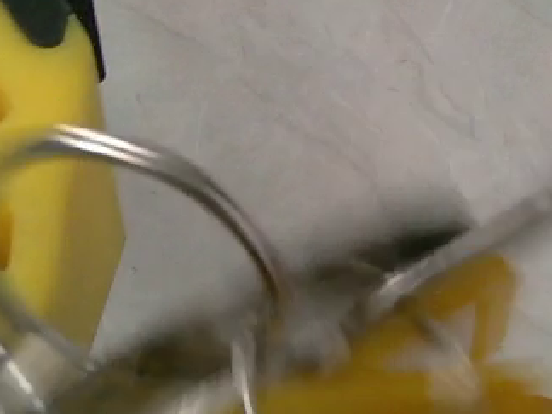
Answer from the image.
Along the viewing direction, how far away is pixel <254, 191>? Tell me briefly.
Around 46.6cm.
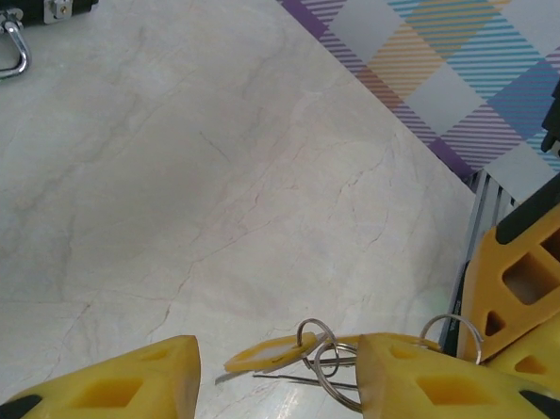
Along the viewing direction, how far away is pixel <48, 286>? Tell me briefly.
Around 24.2cm.
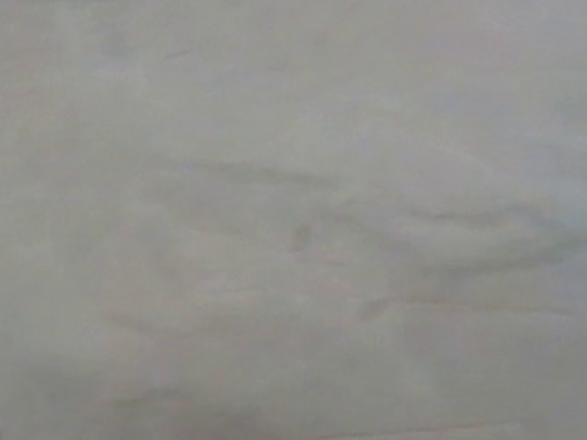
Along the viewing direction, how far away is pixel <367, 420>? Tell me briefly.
Around 22.6cm.
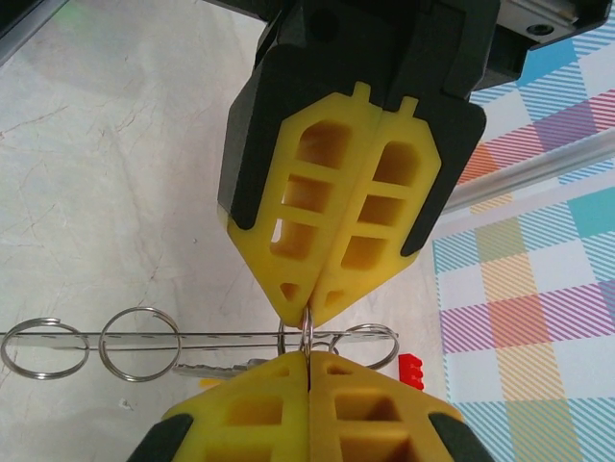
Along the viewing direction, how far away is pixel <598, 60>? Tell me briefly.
Around 59.0cm.
